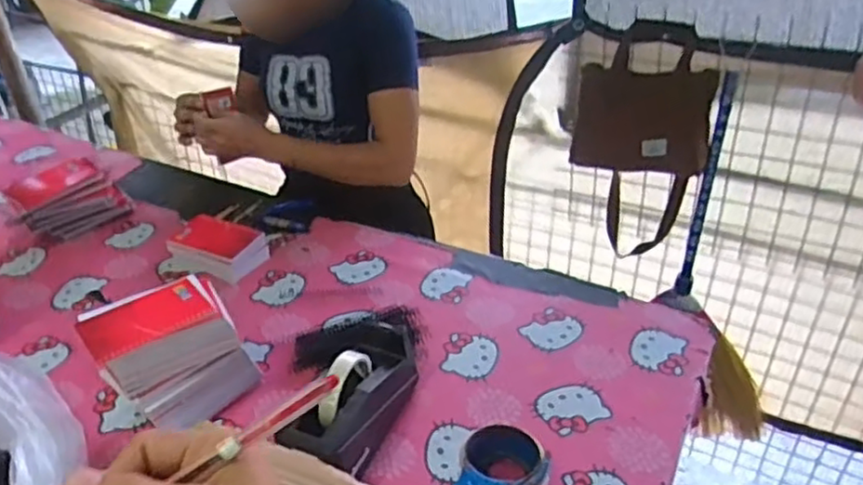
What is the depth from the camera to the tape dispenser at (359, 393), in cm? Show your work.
Edge pixels: (370, 317), (336, 468)
Actual size across the view ~ 17.4 cm
Apparent size = sqrt((370 - 336)**2 + (468 - 317)**2) = 155 px
Focal length ~ 680 px
Distance = focal length * actual size / apparent size = 680 * 17.4 / 155 = 76.3 cm
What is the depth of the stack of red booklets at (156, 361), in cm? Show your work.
Edge pixels: (135, 293), (205, 421)
Actual size across the view ~ 17.0 cm
Apparent size = sqrt((205 - 135)**2 + (421 - 293)**2) = 146 px
Distance = focal length * actual size / apparent size = 680 * 17.0 / 146 = 79.2 cm
